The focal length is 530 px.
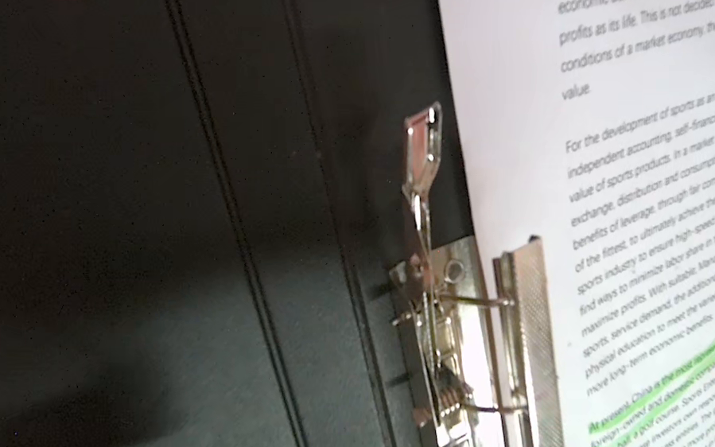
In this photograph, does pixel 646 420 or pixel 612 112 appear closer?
pixel 612 112

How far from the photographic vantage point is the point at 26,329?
0.327 feet

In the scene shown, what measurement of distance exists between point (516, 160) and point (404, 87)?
0.035 metres

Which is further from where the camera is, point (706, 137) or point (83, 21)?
point (706, 137)

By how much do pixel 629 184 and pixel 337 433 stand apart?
0.102 meters

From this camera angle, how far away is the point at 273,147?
0.108 metres

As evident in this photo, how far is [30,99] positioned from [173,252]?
3.3cm

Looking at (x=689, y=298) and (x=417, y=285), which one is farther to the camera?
(x=689, y=298)

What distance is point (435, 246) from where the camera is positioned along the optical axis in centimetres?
12.6

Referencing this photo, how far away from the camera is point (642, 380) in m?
0.164

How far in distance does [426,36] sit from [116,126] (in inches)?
2.49

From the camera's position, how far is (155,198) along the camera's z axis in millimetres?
103

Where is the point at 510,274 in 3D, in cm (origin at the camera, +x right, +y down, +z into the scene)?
(3.2, 1.0, 10.5)

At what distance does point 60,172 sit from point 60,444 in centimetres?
4.7

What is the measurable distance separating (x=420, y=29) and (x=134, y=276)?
0.074 metres

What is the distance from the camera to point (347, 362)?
0.124 m

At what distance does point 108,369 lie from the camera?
0.106 metres

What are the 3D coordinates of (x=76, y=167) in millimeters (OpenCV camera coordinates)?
(-47, -9, 98)

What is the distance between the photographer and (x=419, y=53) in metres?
0.116

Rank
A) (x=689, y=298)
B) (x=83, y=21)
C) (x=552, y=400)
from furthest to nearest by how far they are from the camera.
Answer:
(x=689, y=298)
(x=552, y=400)
(x=83, y=21)

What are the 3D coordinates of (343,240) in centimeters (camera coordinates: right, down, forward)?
(-0.2, 0.4, 11.8)

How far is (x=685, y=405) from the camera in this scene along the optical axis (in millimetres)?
176

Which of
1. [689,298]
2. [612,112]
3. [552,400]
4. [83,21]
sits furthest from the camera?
[689,298]
